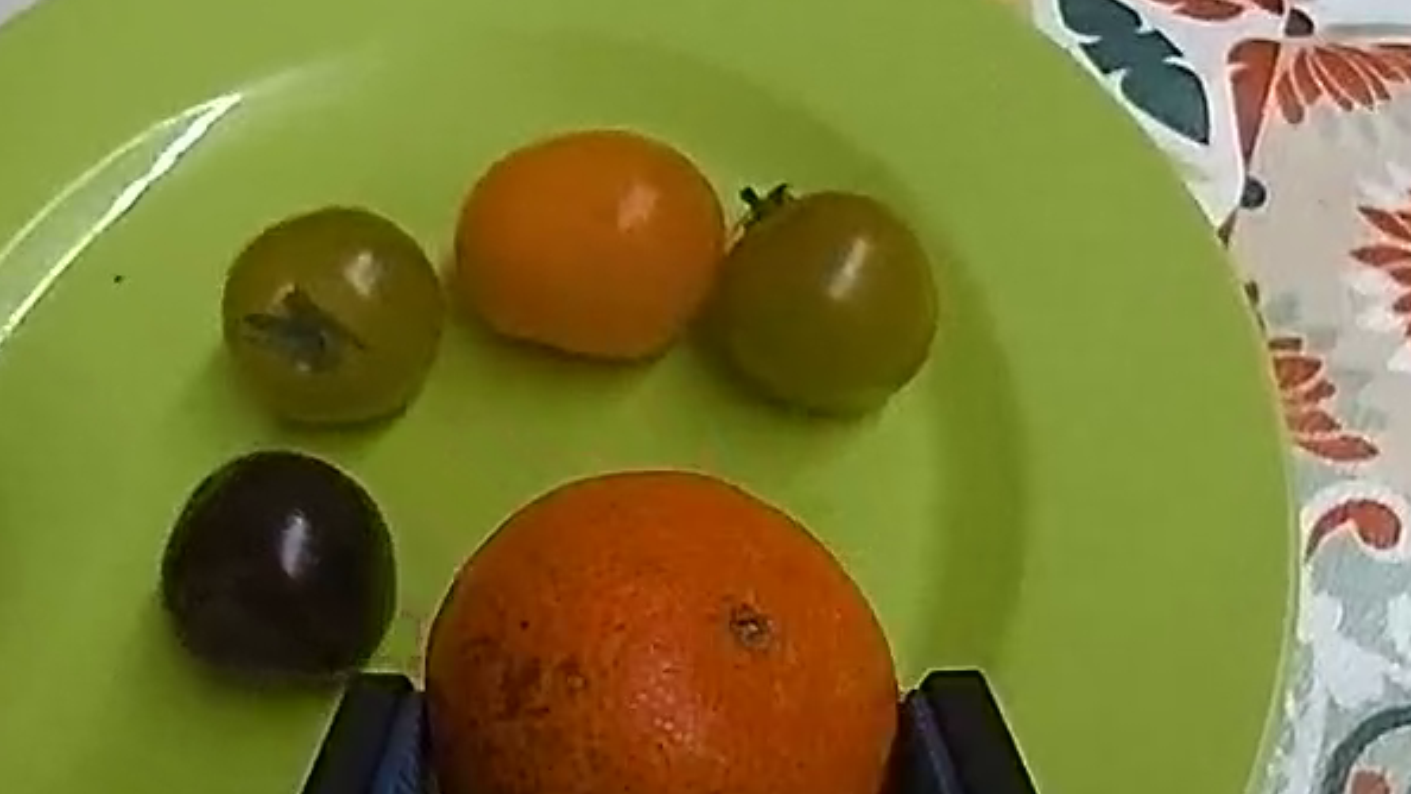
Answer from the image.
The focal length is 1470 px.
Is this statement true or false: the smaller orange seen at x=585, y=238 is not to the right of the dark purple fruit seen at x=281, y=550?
false
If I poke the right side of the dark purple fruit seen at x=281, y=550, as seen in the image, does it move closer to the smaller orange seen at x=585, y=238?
no
